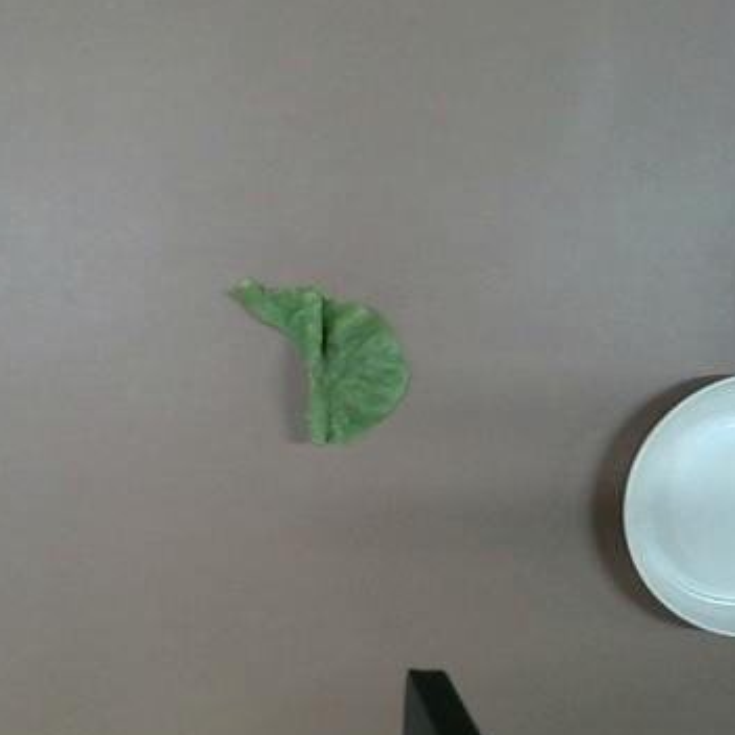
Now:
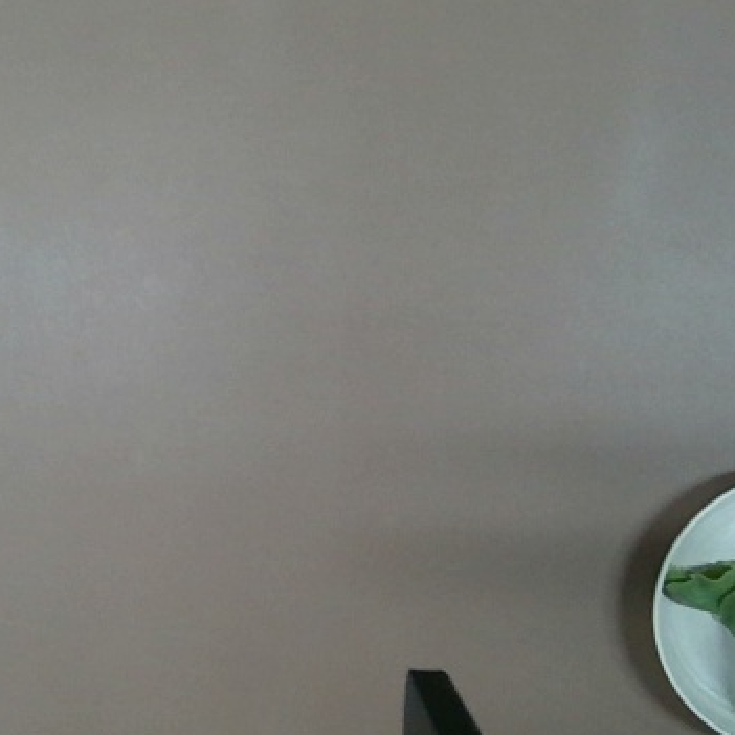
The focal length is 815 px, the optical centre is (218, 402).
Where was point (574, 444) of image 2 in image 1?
[546, 360]
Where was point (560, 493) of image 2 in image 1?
[533, 407]
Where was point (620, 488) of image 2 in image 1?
[589, 400]
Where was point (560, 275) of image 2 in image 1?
[528, 199]
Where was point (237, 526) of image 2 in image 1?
[229, 455]
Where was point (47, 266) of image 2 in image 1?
[31, 209]
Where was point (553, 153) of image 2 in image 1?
[519, 81]
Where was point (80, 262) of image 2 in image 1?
[64, 204]
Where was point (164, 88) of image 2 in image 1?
[139, 27]
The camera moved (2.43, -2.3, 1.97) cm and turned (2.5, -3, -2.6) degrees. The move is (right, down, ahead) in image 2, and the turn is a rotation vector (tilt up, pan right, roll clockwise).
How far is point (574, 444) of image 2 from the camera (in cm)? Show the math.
Same point in image 1: (546, 360)
Lens distortion: small
With the camera's turn undone = (546, 360) rotated by (-2.5, 3, 2.6) degrees = (597, 411)
Shift in y = 411 - 444 = -33 px
Pixels from centre = 411 - 402 = 9 px
Depth = (focal length * move down - pixels from centre * move ahead) / shift = (815 * (-2.3) - 9 * 1.97) / (-33) = (-1874.5 - 17.73) / (-33) = -1892.23 / (-33) = 57.3 cm
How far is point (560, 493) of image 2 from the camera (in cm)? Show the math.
Same point in image 1: (533, 407)
Lens distortion: small
With the camera's turn undone = (533, 407) rotated by (-2.5, 3, 2.6) degrees = (582, 459)
Shift in y = 459 - 493 = -34 px
Pixels from centre = 459 - 402 = 57 px
Depth = (focal length * move down - pixels from centre * move ahead) / shift = (815 * (-2.3) - 57 * 1.97) / (-34) = (-1874.5 - 112.29) / (-34) = -1986.79 / (-34) = 58.4 cm
